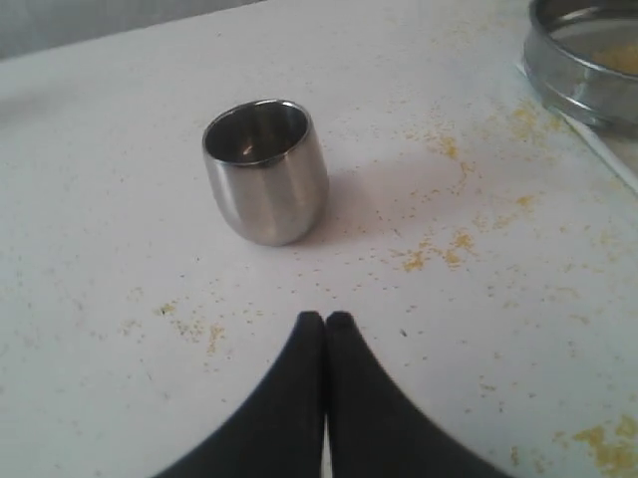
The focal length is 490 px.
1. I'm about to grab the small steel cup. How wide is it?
Roughly 70 mm.
